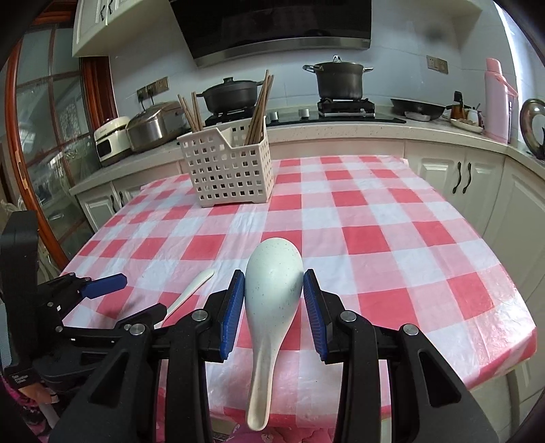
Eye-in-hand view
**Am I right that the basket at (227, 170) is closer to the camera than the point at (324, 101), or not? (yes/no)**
yes

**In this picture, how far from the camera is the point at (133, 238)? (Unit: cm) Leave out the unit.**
34.7

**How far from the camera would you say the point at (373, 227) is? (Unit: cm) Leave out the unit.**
27.3

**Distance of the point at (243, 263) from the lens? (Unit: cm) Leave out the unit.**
25.3

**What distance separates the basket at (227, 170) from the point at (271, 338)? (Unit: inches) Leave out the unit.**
11.8

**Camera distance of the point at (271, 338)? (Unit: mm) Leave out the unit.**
107

